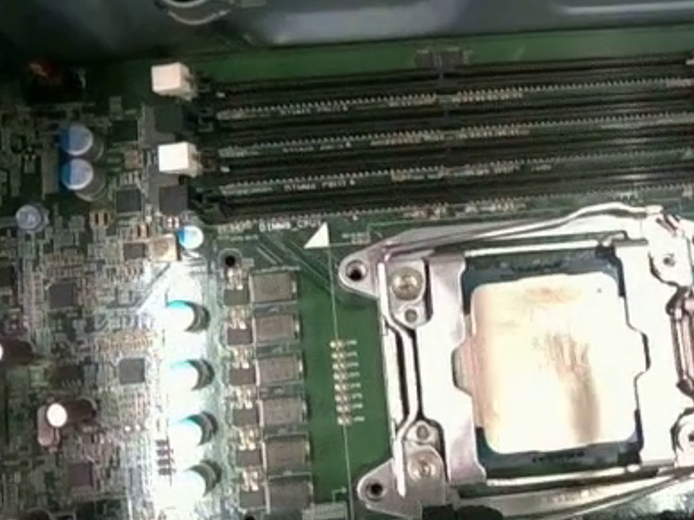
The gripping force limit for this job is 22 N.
Q1. Estimate the camera's range to the metal cover at <444, 367>. Use millimeters.
A1. 177

Q2. Between the metal cover at <444, 367> and the socket at <533, 356>, what's the distance, in millimeters?
A2. 23

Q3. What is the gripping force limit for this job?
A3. The gripping force limit is 22 N.

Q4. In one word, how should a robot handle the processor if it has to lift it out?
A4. Gently

Q5. Estimate how far from the lens the surface at <576, 38> is. Use millimeters.
A5. 192

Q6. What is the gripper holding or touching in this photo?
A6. No gripper can be seen holding or touching anything.

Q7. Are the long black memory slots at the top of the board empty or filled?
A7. Empty

Q8. What's the range from the camera to the surface at <9, 370>, in millimeters?
A8. 186

